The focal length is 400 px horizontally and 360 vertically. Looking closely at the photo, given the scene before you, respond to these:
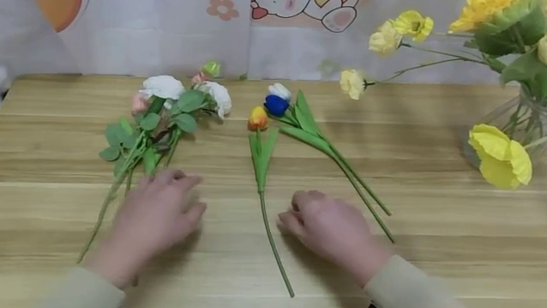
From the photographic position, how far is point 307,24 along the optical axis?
652mm

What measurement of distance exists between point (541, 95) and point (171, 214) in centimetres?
49.6

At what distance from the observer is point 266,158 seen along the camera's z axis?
0.646 metres

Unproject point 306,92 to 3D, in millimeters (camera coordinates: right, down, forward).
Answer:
(62, -130, 746)

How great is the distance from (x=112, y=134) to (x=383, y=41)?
45.9cm

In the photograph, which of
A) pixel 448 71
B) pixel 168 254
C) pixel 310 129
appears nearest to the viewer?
pixel 168 254

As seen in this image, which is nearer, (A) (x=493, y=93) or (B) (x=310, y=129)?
(B) (x=310, y=129)

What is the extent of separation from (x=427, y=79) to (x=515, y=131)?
19.4 cm

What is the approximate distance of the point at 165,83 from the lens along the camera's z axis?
62.7 centimetres

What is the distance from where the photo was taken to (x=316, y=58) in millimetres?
725

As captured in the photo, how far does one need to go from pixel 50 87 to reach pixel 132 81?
14.9cm

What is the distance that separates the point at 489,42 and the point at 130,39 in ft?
1.806

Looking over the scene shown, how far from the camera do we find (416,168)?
676mm

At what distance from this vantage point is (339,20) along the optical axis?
2.091 feet

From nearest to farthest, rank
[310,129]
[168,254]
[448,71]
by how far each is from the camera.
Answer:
[168,254], [310,129], [448,71]

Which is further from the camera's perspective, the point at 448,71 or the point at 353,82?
the point at 448,71

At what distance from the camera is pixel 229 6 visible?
582 mm

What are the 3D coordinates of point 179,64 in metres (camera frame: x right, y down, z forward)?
(-0.178, -0.188, 0.735)

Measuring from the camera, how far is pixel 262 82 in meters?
0.761

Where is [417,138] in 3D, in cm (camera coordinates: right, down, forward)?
(25.1, -3.2, 71.3)

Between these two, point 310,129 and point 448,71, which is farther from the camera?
point 448,71

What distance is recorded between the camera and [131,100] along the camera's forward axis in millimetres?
700

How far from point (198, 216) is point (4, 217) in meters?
0.306
